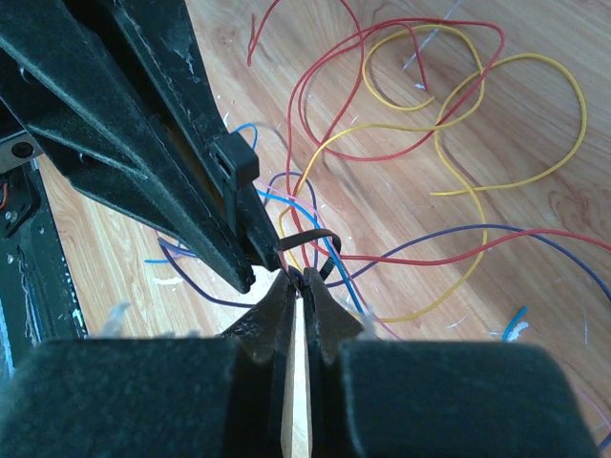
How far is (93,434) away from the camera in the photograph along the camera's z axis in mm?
29

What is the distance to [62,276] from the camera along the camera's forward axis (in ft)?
1.262

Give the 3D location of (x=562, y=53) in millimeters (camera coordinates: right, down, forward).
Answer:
(141, -94, 200)

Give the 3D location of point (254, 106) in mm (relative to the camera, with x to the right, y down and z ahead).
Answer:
(-39, -96, 296)

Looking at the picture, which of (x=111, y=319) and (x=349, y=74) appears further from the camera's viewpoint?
(x=111, y=319)

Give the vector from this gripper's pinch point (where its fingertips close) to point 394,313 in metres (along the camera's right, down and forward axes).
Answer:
(0.061, 0.032, 0.070)

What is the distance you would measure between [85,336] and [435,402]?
39.8 centimetres

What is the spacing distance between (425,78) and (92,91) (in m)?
0.206

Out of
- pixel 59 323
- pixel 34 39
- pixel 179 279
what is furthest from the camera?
pixel 59 323

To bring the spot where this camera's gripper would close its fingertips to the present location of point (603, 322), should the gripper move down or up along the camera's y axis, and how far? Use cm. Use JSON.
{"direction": "down", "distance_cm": 2.6}

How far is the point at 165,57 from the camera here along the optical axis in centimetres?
8.5

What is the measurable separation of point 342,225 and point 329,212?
13mm

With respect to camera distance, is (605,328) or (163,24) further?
(605,328)

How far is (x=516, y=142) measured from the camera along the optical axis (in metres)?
0.203

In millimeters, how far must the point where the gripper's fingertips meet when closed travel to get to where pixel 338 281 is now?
95

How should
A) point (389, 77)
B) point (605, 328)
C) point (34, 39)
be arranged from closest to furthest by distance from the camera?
point (34, 39) < point (605, 328) < point (389, 77)

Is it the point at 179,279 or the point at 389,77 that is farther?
the point at 179,279

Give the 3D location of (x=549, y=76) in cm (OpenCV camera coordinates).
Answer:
(13.5, -8.2, 20.1)

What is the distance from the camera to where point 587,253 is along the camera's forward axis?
0.180 metres

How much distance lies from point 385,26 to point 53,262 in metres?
0.395

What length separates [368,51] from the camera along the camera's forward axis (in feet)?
0.837

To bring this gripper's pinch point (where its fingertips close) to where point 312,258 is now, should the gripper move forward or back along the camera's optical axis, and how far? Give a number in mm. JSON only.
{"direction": "forward", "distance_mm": 95}

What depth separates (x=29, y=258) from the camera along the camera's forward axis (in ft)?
1.370

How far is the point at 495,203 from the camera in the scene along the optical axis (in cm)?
20.3

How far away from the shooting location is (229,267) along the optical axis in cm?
9.1

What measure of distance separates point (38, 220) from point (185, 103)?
0.434 metres

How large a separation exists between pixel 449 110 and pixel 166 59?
0.186m
